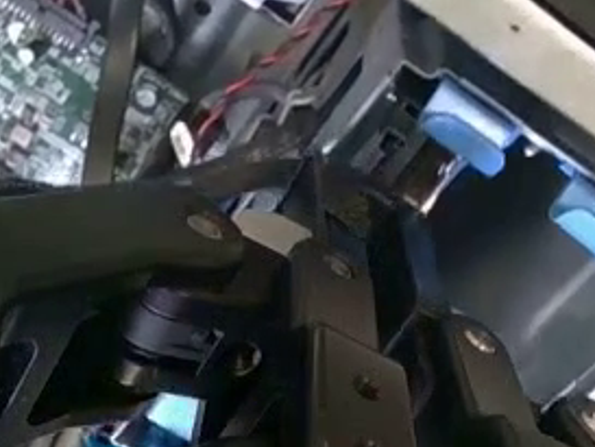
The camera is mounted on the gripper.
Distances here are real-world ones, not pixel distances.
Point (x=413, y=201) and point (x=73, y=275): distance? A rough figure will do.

3 in

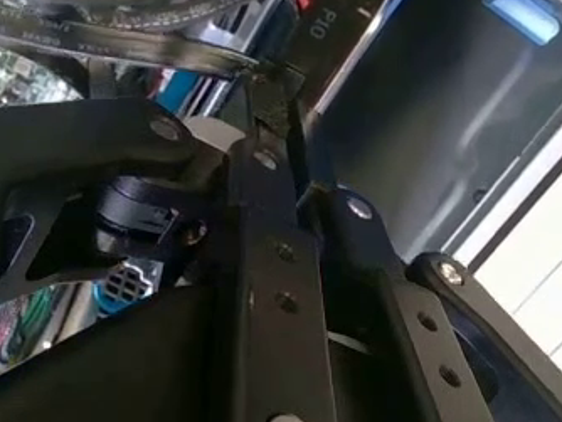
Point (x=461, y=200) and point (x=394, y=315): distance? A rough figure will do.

4 in

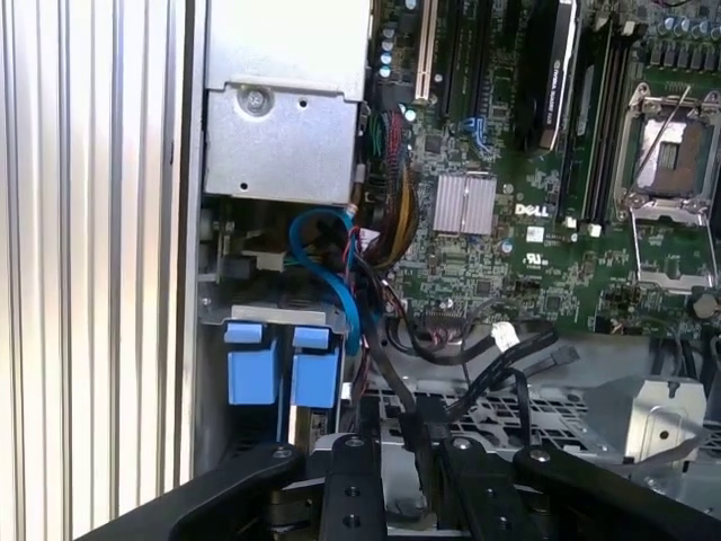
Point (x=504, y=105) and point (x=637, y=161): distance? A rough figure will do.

4 in

